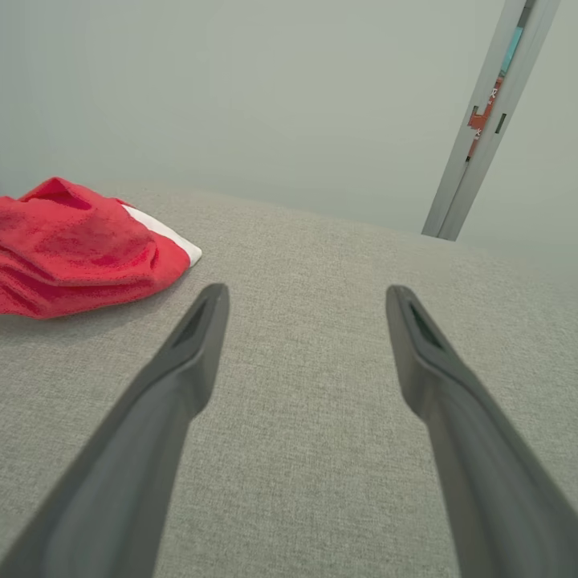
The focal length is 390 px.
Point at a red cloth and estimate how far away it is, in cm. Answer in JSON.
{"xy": [47, 254], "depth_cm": 22.3}
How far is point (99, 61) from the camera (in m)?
0.714
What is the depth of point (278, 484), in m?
0.200
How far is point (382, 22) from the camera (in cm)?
63.0
